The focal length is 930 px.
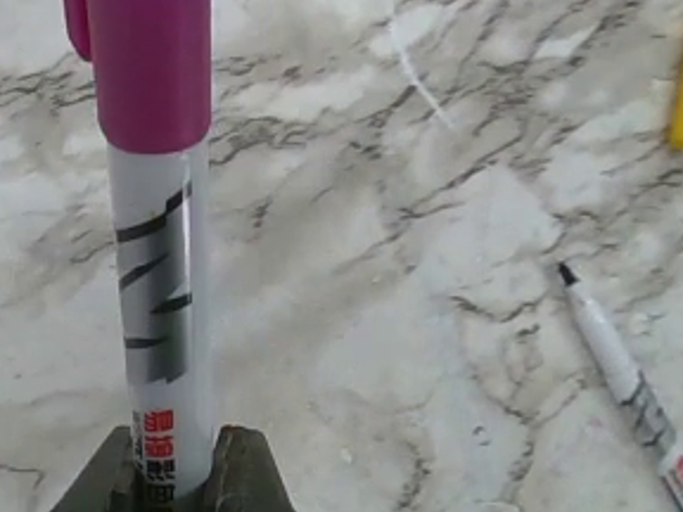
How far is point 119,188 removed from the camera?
0.297ft

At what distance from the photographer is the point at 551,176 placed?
27.1 cm

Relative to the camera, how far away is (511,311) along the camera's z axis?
0.27 metres

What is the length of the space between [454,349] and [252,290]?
60 mm

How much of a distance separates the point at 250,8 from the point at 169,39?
16.0 cm

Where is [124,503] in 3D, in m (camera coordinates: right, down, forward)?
(-0.026, 0.029, 0.106)

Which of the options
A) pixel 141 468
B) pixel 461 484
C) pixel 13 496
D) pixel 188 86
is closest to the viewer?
pixel 188 86

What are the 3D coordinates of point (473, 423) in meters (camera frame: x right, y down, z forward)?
(0.036, 0.046, 0.259)

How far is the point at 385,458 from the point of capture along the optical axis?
0.813ft

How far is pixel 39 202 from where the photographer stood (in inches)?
8.35

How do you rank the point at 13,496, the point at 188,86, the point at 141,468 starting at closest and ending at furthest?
the point at 188,86 → the point at 141,468 → the point at 13,496

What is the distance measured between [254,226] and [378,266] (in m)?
0.04

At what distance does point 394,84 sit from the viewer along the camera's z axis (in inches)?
9.89

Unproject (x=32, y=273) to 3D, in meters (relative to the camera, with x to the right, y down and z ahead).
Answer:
(-0.072, 0.004, 0.211)

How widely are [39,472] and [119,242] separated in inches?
5.32

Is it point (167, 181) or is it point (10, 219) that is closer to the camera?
point (167, 181)

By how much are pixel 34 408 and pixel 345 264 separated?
87mm

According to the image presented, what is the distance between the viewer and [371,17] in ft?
0.82

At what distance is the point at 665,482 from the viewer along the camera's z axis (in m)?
0.28

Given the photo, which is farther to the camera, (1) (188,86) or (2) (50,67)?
(2) (50,67)

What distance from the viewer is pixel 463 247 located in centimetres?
25.9

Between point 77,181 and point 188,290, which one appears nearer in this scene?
point 188,290

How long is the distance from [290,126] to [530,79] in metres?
0.07
